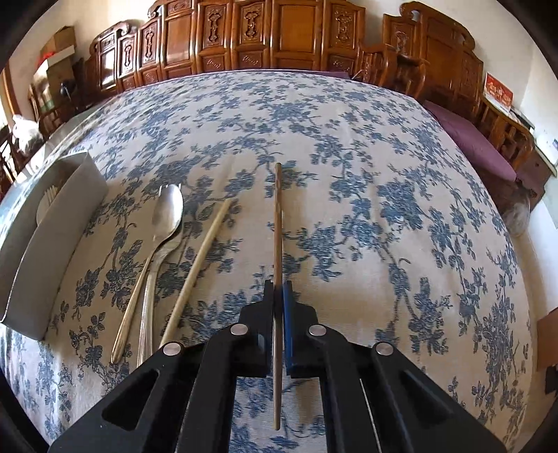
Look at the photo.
<question>Depth of the spot at (132,231) from the viewer? Roughly is fine.</question>
<answer>158 mm</answer>
<question>Farther one, the metal spoon seen at (169,213) or the spot at (312,400)?</question>
<answer>the metal spoon seen at (169,213)</answer>
<question>Straight-line distance, the metal spoon seen at (169,213) to the spot at (439,200)? Roughly is fine.</question>
<answer>264 mm</answer>
<question>What's the distance to the spot at (220,187) from the camera position? Roughly is fine.</question>
<answer>185 mm</answer>
<question>Please determine how far apart the spot at (220,187) and the spot at (312,400) are. Roughly is fine.</question>
<answer>178 mm</answer>
<question>quick q: the spot at (164,339) farther from cam than the spot at (439,200)?</question>
<answer>nope</answer>
<question>how far is it the spot at (164,339) to the spot at (175,130)
Roughly is fine.</question>
<answer>275 mm</answer>
